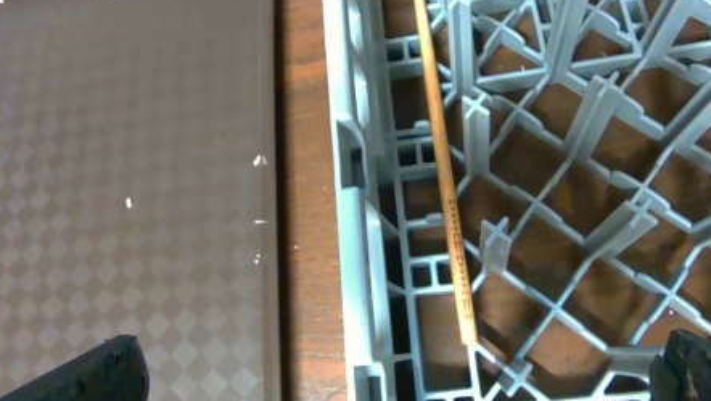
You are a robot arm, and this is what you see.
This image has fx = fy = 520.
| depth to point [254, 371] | 294 millimetres |
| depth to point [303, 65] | 344 millimetres |
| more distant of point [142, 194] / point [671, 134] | Point [142, 194] |
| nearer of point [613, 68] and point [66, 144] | Point [613, 68] |
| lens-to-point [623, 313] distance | 258 millimetres |
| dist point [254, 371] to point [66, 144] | 205 millimetres |
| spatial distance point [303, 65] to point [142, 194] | 132 millimetres |
